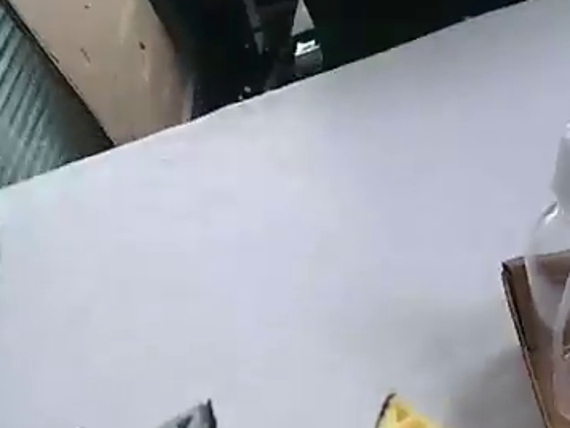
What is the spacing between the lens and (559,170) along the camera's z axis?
192mm

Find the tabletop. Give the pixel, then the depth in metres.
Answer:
(232,262), 0.397 metres

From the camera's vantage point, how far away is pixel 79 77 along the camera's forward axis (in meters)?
1.090

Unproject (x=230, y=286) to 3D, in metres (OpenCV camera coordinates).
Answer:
(-0.029, 0.039, 0.383)

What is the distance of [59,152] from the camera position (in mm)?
1030

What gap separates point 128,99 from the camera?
1232 millimetres

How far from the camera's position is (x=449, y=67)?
444 mm

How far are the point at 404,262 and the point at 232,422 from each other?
112mm

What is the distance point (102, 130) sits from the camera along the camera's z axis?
1.143m

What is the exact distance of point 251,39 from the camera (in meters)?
1.947

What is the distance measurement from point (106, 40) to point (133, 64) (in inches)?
3.47

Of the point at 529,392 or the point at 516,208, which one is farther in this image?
the point at 516,208

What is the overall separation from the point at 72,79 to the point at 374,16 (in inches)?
22.35

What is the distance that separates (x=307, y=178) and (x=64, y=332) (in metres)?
0.166

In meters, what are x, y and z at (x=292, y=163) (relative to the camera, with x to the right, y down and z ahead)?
(0.005, -0.030, 0.438)

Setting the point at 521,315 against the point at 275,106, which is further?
the point at 275,106

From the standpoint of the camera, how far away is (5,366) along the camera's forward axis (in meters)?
0.405

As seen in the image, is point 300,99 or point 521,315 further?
point 300,99
